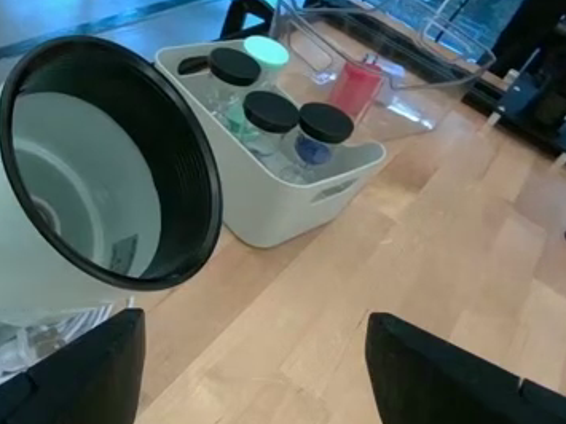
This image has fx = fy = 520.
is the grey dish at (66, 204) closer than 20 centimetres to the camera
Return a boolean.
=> False
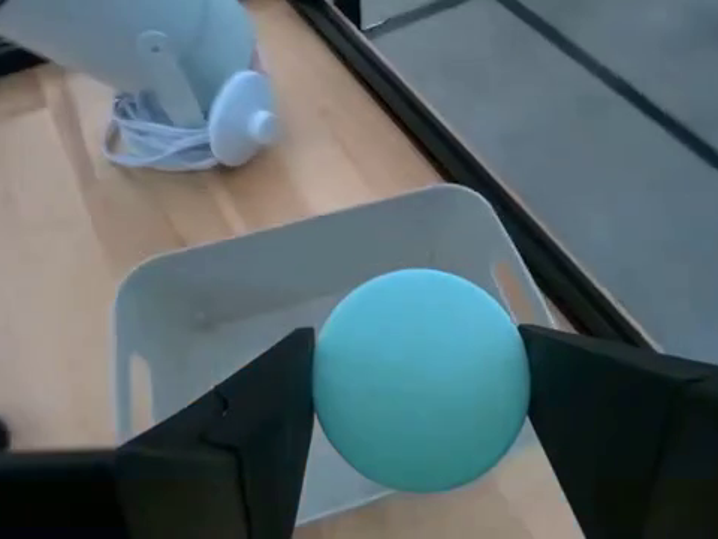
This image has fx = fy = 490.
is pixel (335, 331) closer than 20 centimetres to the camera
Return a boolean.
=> True
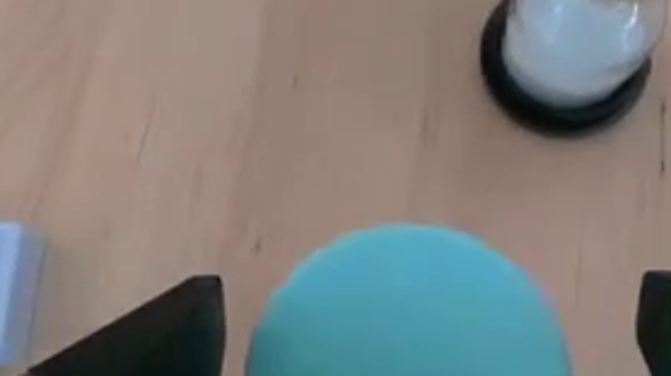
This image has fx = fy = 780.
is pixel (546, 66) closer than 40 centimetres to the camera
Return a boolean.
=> True
